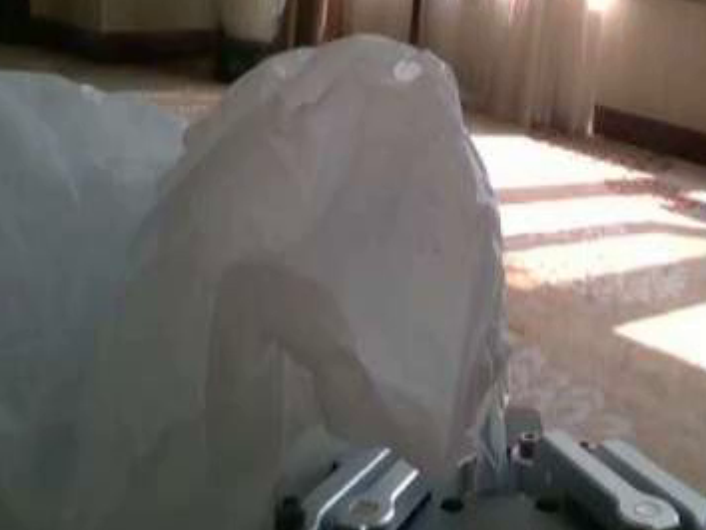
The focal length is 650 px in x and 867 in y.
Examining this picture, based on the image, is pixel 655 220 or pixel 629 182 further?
pixel 629 182

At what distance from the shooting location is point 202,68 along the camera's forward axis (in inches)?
114.16

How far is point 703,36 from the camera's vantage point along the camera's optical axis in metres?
2.237

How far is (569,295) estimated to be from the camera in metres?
1.296

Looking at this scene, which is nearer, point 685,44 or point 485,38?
point 685,44

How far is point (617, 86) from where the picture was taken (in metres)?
2.480

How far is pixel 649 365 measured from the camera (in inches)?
42.61

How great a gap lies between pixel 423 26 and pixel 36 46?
1.625m

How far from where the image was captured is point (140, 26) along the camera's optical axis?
113.30 inches

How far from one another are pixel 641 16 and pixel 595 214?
100.9cm

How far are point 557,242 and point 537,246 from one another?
6.3 centimetres

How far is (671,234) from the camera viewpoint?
1.645 metres

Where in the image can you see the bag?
[206,323]

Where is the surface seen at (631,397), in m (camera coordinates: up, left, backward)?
(-0.161, -0.447, -1.003)

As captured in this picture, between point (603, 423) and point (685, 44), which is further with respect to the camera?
point (685, 44)

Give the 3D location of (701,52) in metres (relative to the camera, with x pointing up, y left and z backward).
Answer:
(0.597, -1.305, -2.251)

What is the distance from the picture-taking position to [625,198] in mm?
1886

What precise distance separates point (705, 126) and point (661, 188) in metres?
0.480
